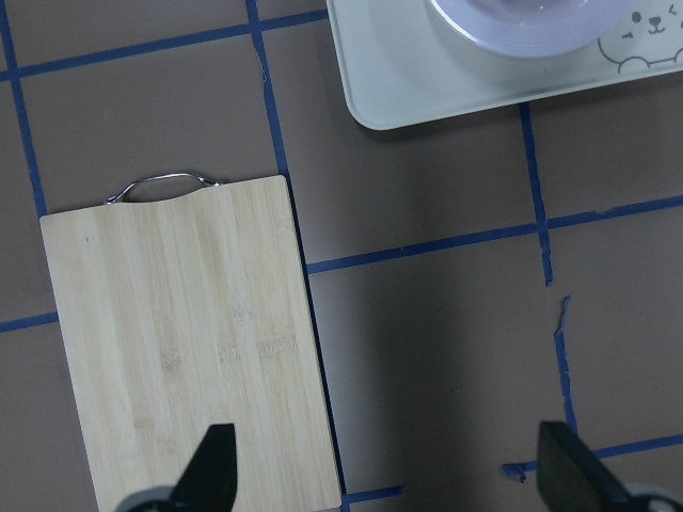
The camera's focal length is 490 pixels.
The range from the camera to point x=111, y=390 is nineteen inches.
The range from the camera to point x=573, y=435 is five inches.
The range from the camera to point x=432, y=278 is nineteen inches.
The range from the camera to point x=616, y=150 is nineteen inches.
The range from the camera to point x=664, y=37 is nineteen inches.
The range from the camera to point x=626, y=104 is nineteen inches.
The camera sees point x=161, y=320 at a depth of nineteen inches.
